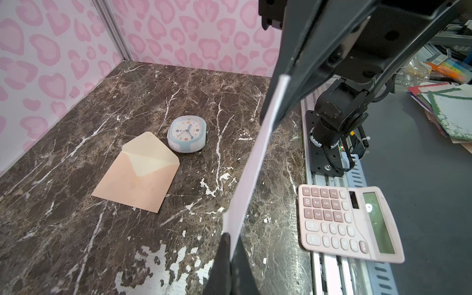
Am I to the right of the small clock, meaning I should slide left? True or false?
true
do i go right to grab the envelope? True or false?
false
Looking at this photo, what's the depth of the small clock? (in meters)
0.415 meters
